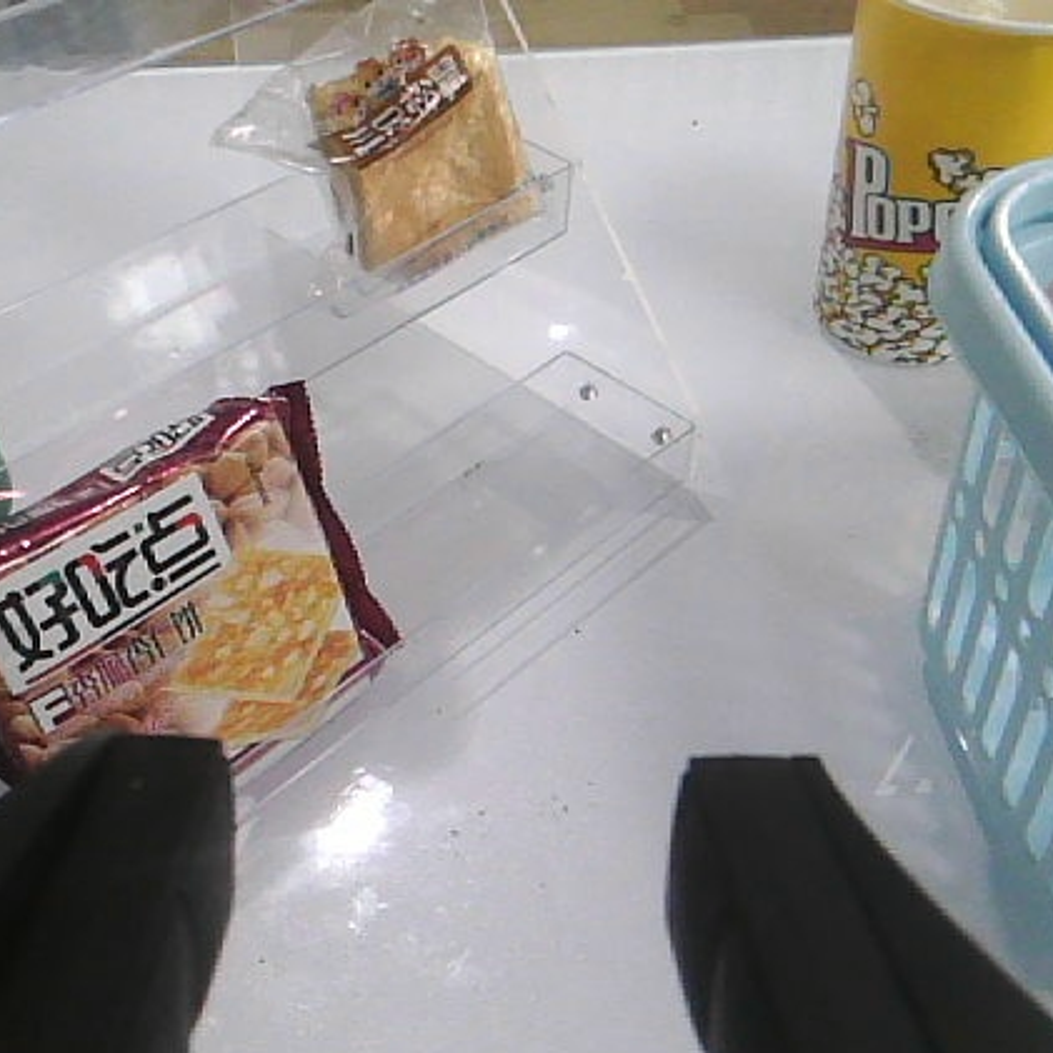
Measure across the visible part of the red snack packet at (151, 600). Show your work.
Actual span ≈ 11.3 cm
Opposite edges: (80, 478), (243, 759)
Span in the image = √((243 − 80)² + (759 − 478)²) = 325 px
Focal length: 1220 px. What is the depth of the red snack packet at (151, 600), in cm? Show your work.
Depth = focal length × actual span ÷ span in the image = 1220 × 11.3 ÷ 325 = 42.4 cm
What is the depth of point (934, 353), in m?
0.61
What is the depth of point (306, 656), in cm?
43.6
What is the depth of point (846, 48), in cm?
84.9
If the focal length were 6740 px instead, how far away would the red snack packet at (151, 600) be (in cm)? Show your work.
Depth = focal length × actual span ÷ span in the image = 6740 × 11.3 ÷ 325 = 234.3 cm
